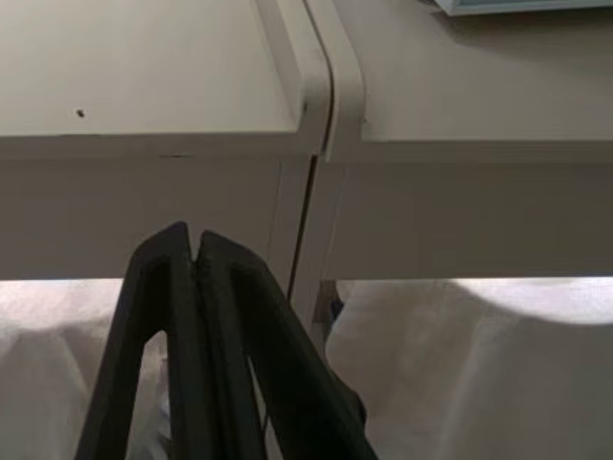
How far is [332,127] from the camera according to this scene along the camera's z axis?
470 mm

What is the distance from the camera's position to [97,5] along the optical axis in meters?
0.55

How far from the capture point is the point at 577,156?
506mm

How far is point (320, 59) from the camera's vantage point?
1.551 ft

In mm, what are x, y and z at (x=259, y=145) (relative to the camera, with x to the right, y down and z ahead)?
(-25, -41, 468)

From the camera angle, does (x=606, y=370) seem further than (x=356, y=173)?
Yes

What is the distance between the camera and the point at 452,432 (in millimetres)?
818

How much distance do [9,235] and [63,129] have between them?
0.07 meters

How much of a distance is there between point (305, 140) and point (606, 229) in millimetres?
182

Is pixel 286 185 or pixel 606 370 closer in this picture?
pixel 286 185

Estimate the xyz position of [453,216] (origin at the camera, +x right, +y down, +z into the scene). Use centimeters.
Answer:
(7.4, -0.6, 52.1)

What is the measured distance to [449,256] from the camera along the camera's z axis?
54.2cm

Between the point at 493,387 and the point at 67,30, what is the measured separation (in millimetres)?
469

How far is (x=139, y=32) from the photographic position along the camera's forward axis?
0.53 m

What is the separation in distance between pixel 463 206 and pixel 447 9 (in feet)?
0.39

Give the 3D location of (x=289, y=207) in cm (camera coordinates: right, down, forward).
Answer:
(-1.1, -1.1, 50.5)

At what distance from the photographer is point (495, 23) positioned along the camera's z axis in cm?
58.9

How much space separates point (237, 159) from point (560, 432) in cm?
48.2

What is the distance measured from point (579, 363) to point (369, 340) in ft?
0.56

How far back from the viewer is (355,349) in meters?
0.87
